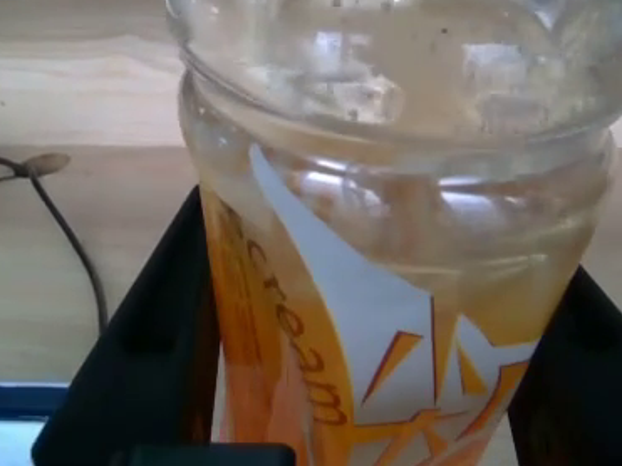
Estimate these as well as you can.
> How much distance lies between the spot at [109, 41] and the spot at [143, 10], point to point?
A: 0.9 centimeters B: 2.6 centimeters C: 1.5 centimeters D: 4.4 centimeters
D
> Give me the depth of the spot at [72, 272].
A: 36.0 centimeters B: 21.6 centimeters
A
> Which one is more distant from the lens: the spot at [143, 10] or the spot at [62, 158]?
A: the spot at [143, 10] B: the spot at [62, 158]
B
